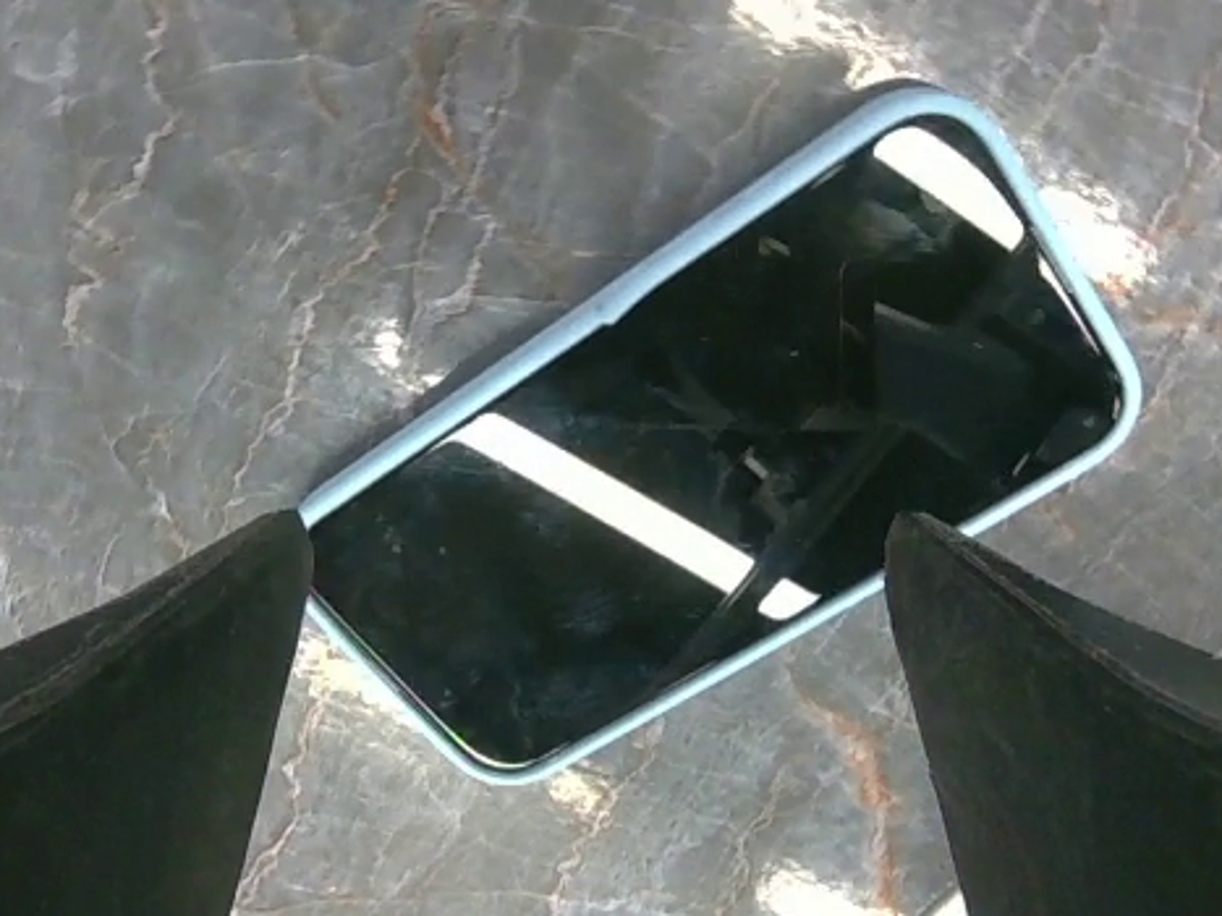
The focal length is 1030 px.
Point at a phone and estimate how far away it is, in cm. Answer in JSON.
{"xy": [668, 490], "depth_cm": 18.7}
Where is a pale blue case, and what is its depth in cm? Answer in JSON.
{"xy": [901, 105], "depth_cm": 16.1}
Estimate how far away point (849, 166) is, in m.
0.164
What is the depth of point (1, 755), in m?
0.074
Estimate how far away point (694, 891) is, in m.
0.240
